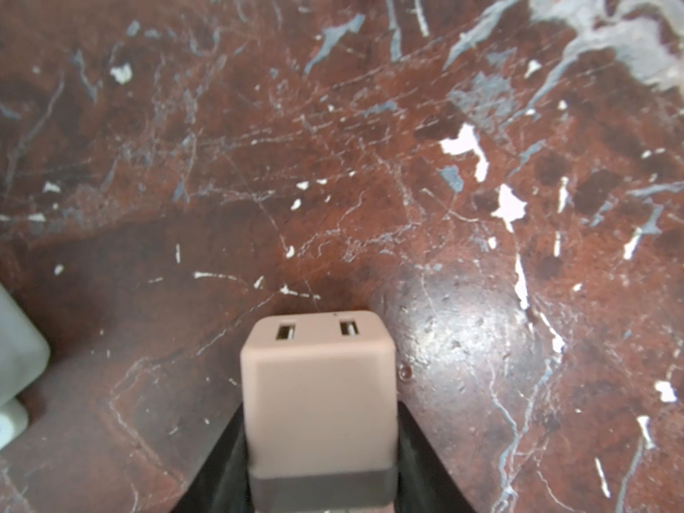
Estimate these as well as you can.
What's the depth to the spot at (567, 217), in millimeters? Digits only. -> 95
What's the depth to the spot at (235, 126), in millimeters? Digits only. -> 89
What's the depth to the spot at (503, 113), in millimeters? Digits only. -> 90
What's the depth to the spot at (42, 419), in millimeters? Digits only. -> 102
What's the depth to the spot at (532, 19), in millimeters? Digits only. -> 87
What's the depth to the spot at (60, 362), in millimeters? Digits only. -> 99
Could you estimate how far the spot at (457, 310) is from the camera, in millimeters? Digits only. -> 99
